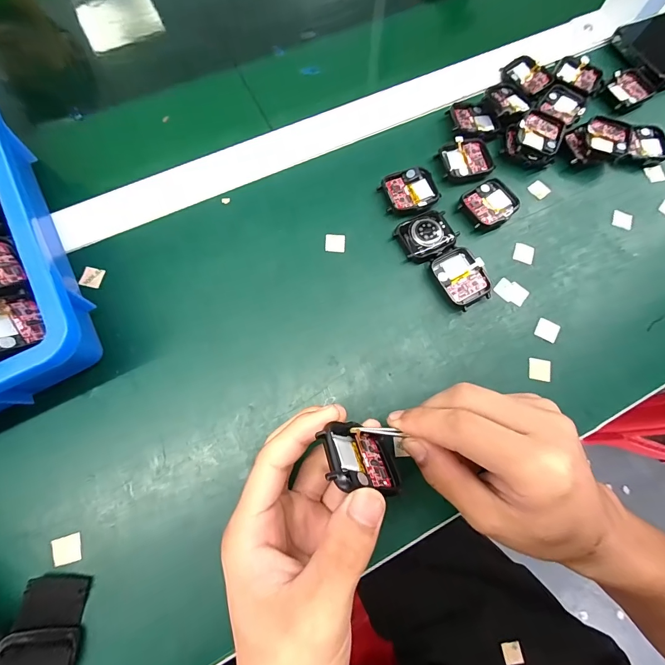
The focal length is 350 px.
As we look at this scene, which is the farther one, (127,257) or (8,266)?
(127,257)

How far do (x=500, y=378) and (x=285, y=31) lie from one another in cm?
93.6

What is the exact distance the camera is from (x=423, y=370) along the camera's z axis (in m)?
0.258

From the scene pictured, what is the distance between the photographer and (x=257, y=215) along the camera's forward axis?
28.7 centimetres

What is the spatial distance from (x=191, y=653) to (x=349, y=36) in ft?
3.307

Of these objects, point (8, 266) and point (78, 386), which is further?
point (78, 386)

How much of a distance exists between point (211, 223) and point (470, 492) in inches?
10.49

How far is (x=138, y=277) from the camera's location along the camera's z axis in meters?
0.275

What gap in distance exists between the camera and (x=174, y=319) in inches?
10.54

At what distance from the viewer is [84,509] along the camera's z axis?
0.232 m

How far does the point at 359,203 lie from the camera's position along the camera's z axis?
0.289 m

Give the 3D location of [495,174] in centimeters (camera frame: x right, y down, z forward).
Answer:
(14.0, -13.7, 29.2)

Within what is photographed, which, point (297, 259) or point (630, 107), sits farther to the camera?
point (630, 107)

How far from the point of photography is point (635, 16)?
0.332m

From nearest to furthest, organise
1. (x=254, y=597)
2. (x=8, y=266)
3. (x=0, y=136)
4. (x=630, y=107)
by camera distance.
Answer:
(x=254, y=597) < (x=8, y=266) < (x=0, y=136) < (x=630, y=107)

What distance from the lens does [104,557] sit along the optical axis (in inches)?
8.92

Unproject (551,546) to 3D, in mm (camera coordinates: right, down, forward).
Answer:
(113, 110, 183)

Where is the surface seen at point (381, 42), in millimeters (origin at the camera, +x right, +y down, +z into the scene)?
(107, -637, 736)

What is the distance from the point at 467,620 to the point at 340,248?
0.356 m

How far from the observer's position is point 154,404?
24.9 centimetres

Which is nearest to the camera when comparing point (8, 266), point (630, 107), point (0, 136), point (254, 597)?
point (254, 597)

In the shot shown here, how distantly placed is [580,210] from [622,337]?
0.114 metres

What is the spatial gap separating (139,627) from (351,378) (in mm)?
198
